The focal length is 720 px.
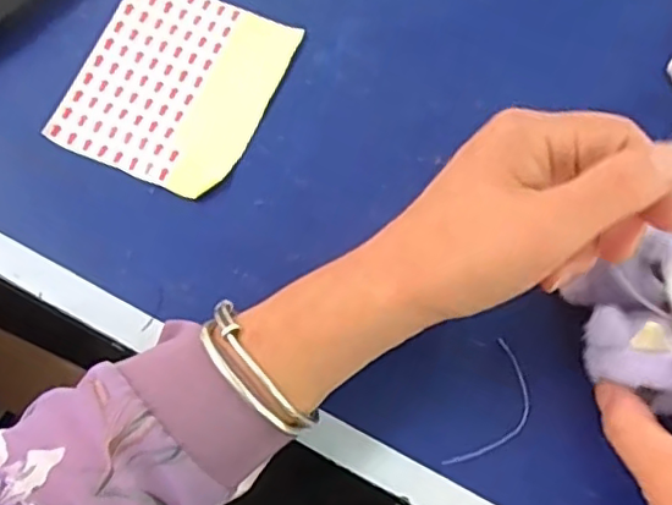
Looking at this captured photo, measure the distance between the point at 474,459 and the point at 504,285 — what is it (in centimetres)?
10.2

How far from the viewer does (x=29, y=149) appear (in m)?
0.389

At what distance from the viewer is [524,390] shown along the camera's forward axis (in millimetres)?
357

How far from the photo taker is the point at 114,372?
0.297 meters

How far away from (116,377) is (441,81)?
247 mm

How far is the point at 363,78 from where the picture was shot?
1.390ft

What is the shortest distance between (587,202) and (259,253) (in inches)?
6.45

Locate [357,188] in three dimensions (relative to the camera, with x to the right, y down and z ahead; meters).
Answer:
(0.010, -0.031, 0.397)

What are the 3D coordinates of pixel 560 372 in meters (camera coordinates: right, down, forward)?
(0.111, 0.061, 0.361)

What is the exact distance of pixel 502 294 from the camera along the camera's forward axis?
0.954 feet

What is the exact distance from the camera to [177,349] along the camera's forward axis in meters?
0.308

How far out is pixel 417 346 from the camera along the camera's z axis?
0.356 m

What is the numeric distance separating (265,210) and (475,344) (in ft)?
0.422

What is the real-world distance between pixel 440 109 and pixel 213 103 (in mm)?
125

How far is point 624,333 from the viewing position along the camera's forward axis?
0.333m

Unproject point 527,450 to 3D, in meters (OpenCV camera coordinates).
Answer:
(0.092, 0.097, 0.346)

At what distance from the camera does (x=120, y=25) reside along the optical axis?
42.1 cm

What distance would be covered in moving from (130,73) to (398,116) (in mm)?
150
